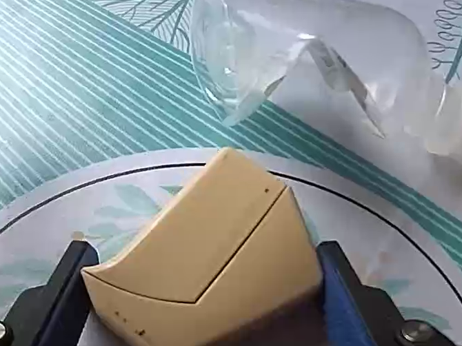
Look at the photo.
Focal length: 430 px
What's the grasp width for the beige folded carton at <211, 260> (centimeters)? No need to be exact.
4 cm or so.
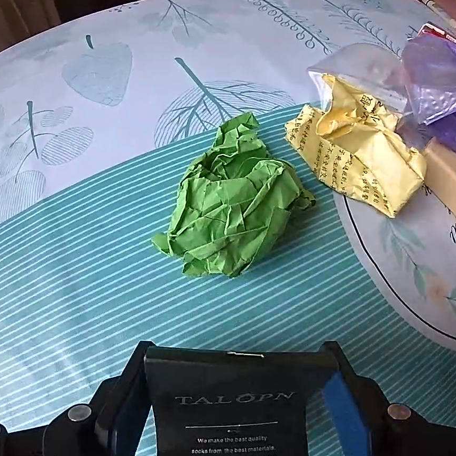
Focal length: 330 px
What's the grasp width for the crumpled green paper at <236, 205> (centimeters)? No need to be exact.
6 cm or so.
